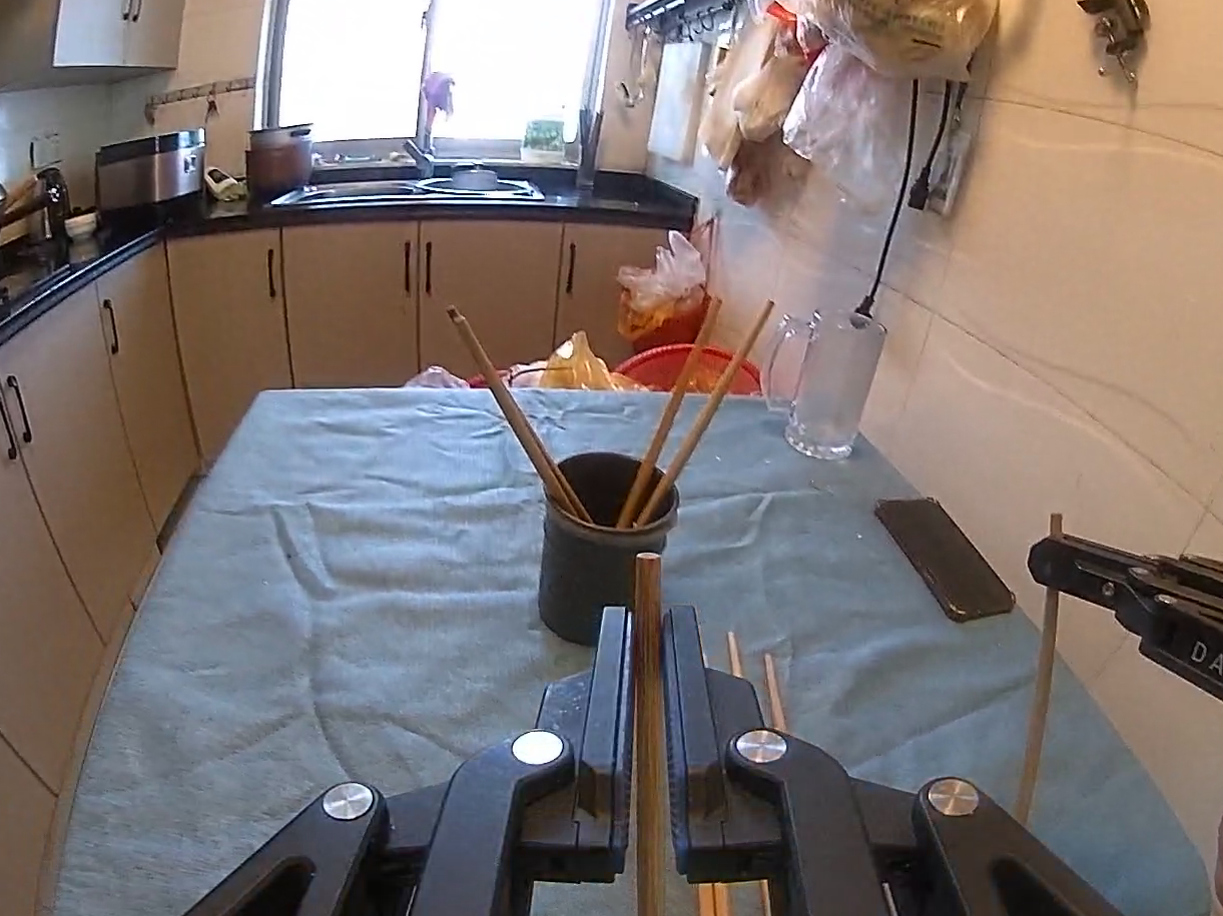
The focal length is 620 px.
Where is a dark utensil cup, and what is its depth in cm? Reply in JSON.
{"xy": [590, 565], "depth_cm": 34.9}
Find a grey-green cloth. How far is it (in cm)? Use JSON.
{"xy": [340, 614], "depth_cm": 36.4}
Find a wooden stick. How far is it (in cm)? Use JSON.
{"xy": [684, 455], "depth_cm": 37.4}
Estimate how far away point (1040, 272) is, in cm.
55.1
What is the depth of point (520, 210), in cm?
141.1
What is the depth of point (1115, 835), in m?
0.267
